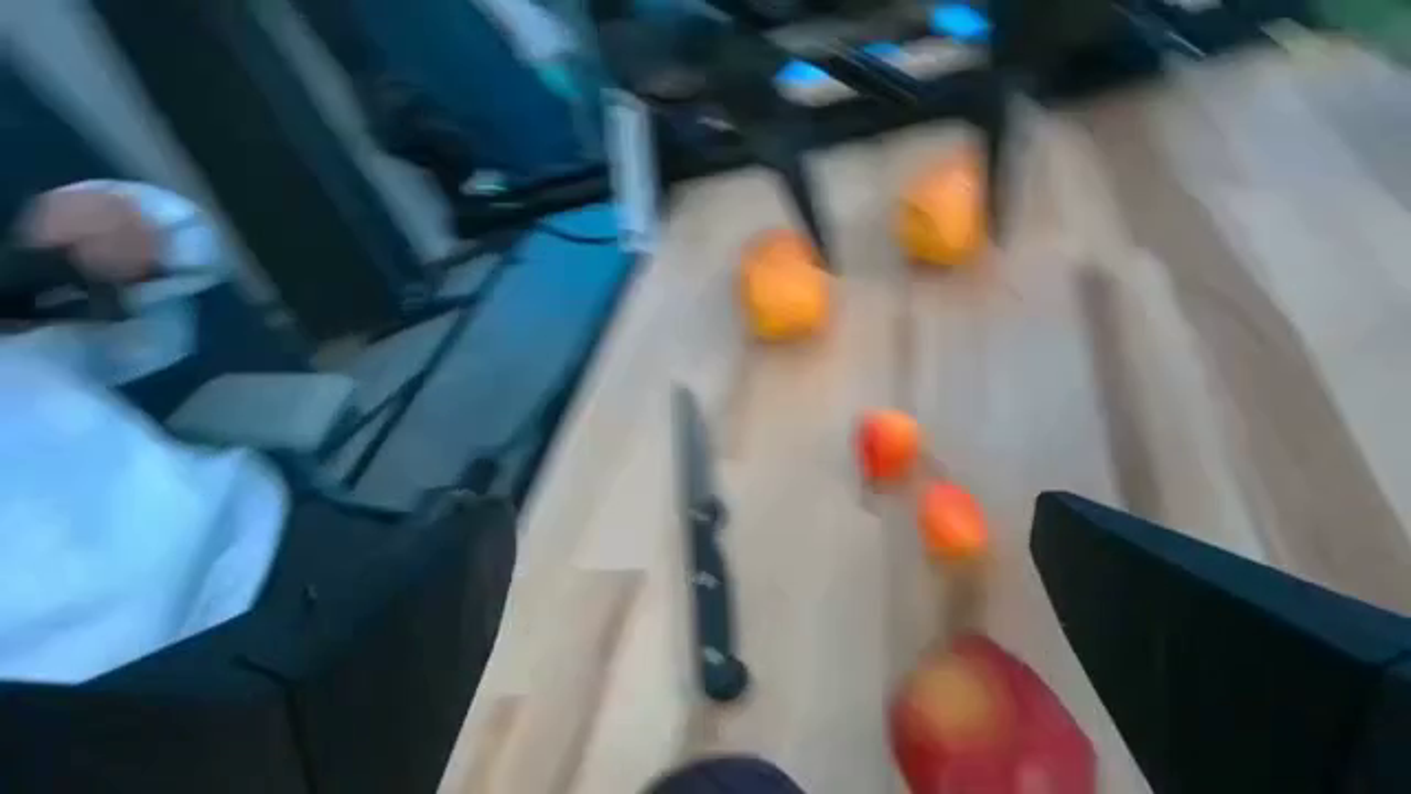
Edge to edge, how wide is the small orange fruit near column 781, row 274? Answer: I'd put it at 54 millimeters.
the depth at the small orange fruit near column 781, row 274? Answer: It's 432 millimeters away.
